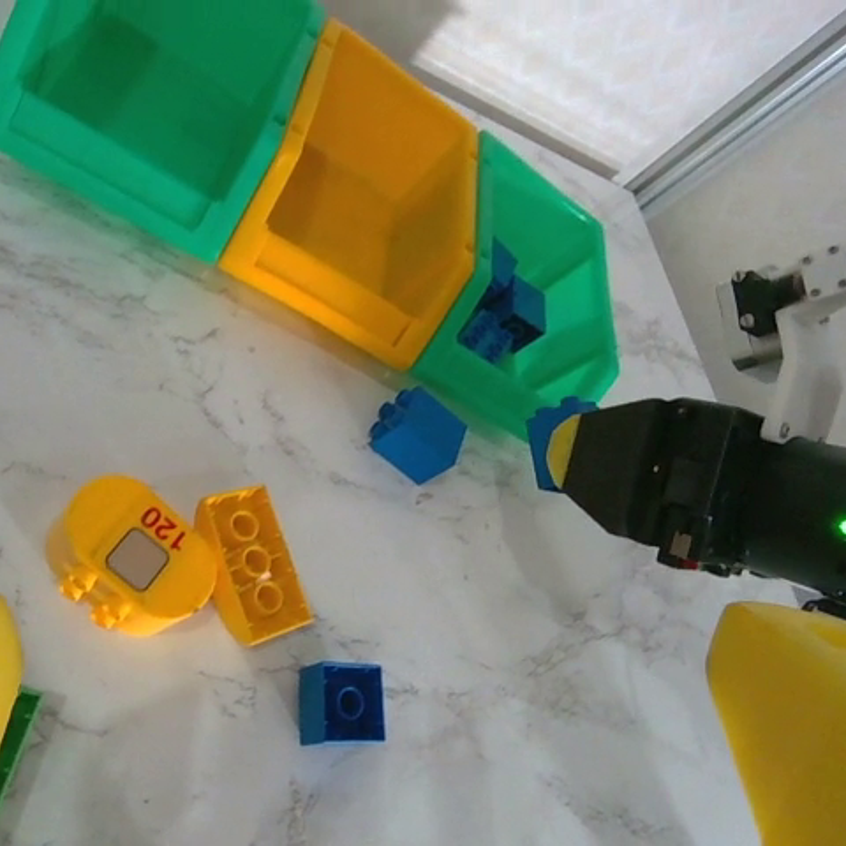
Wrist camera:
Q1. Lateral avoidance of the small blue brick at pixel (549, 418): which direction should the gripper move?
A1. left

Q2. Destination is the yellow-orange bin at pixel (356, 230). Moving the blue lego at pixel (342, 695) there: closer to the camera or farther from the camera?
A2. farther

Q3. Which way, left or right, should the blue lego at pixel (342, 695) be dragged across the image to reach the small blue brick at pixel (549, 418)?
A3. right

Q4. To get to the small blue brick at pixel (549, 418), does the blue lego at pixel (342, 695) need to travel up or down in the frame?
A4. up

